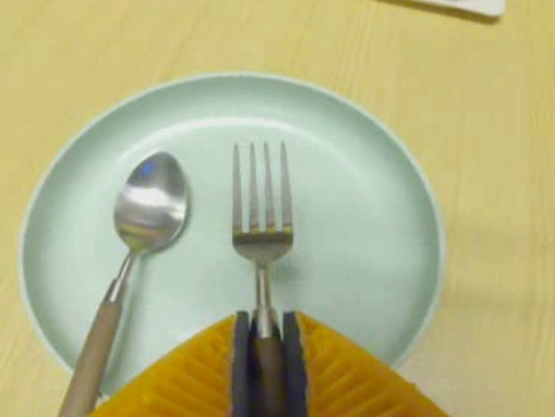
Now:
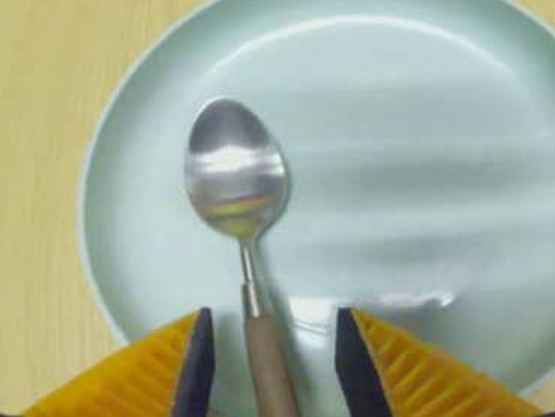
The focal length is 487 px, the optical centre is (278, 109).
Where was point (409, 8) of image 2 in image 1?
[333, 129]
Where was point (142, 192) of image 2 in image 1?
[83, 198]
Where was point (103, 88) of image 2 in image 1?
[93, 115]
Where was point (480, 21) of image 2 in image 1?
[380, 157]
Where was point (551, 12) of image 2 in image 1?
[461, 163]
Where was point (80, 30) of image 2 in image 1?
[98, 64]
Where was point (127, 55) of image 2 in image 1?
[121, 96]
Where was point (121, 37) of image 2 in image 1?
[123, 80]
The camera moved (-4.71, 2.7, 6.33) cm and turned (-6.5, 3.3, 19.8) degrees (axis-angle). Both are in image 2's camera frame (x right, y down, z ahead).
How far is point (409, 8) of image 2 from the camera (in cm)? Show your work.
In image 1: (333, 129)
Lens distortion: too large to triangulate
Depth by eye ≈ 21.2 cm
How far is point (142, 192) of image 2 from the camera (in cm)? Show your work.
In image 1: (83, 198)
Lens distortion: too large to triangulate
Depth by eye ≈ 18.3 cm
